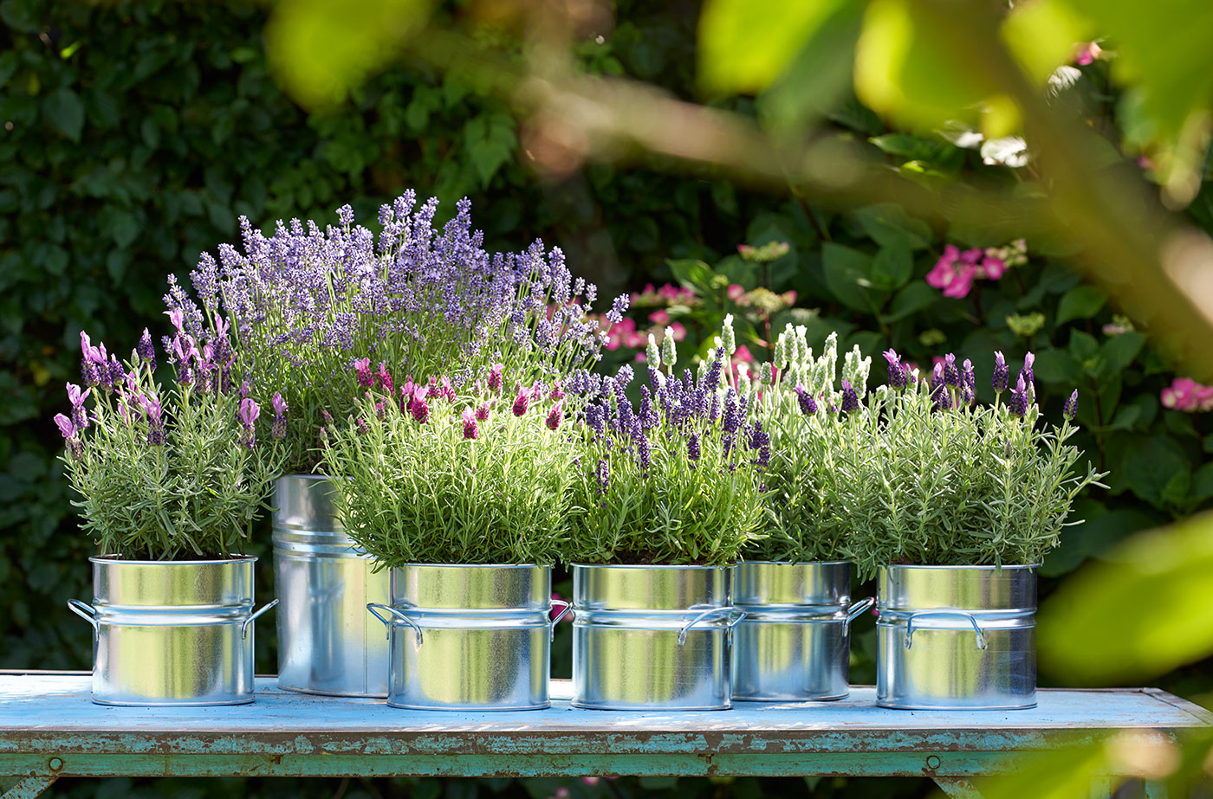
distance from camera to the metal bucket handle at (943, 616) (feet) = 5.7
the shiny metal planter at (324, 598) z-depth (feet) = 5.9
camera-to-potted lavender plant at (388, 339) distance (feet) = 6.2
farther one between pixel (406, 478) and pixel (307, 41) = pixel (406, 478)
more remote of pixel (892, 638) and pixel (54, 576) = pixel (54, 576)
